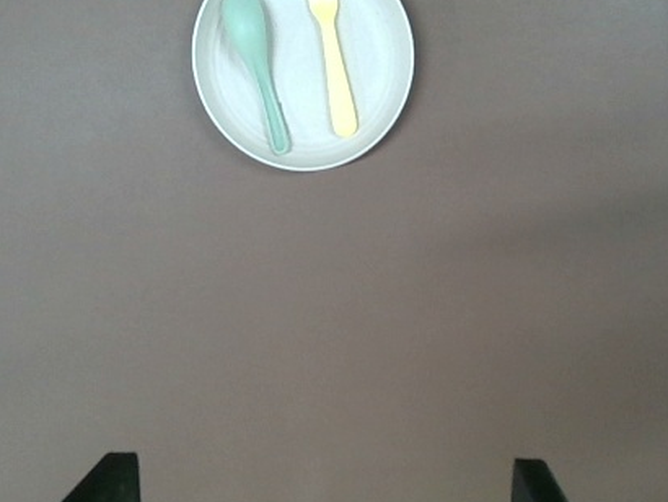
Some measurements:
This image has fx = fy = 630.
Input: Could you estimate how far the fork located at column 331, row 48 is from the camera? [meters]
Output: Around 0.576 m.
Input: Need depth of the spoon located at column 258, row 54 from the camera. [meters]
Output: Close to 0.574 m.
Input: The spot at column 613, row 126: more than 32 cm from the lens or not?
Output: yep
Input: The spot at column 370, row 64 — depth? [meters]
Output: That's 0.583 m.
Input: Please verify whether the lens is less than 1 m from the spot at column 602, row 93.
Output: yep
